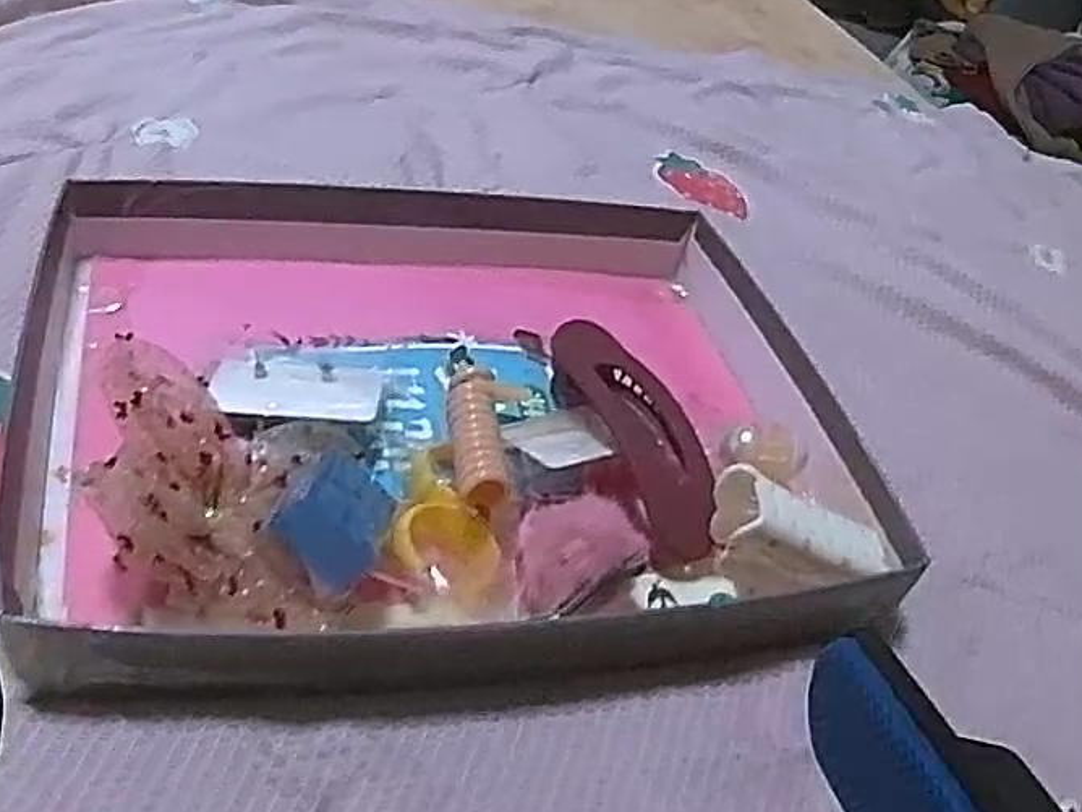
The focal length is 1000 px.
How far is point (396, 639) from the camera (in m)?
0.265
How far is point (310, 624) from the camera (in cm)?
28.7
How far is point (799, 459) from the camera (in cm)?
34.6
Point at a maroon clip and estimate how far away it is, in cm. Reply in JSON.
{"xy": [629, 401], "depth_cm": 37.3}
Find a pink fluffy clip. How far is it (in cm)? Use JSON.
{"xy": [583, 540], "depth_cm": 30.5}
